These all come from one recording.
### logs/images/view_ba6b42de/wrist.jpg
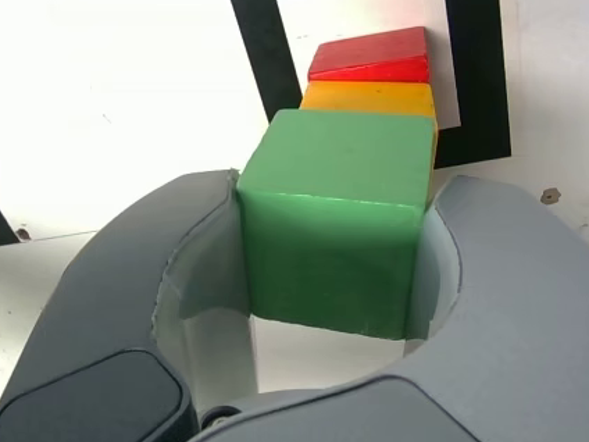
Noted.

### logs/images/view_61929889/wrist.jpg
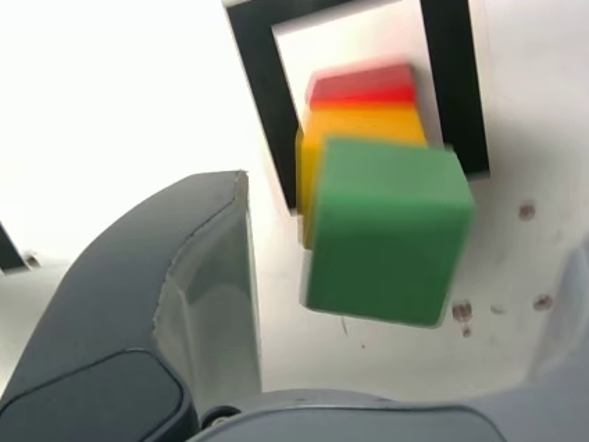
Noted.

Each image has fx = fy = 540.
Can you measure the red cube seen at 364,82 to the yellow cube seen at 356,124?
3.6 centimeters
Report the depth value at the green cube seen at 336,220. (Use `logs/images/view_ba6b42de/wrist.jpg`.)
10.6 centimeters
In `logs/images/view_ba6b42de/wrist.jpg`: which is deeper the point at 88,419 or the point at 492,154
the point at 492,154
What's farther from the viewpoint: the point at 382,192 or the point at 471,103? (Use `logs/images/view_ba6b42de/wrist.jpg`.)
the point at 471,103
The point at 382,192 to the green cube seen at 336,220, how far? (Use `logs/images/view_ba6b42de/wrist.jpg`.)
1.0 centimeters
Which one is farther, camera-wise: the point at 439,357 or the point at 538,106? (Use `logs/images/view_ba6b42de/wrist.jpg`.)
the point at 538,106
